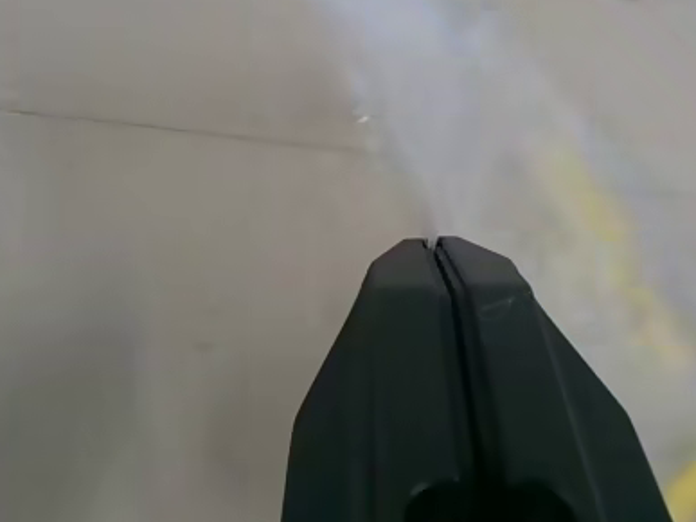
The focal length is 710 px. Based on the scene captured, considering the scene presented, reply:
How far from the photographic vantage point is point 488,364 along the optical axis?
6.7cm

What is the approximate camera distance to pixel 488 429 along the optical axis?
0.207 feet

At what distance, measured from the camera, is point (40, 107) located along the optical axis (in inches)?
7.06

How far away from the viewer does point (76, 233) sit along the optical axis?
16.3 centimetres

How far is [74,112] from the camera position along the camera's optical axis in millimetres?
183

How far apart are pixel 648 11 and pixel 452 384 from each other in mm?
362

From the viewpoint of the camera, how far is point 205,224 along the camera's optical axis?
0.583 ft

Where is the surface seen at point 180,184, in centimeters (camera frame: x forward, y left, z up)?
(18.2, 4.3, 2.0)

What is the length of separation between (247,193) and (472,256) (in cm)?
11.5

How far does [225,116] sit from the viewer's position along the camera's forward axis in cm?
20.1

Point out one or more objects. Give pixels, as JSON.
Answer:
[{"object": "see-through film", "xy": [509, 130]}]

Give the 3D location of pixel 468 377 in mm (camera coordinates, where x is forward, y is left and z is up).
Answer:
(68, -11, -11)

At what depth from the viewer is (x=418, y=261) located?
0.084 metres

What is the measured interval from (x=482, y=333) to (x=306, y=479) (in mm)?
21
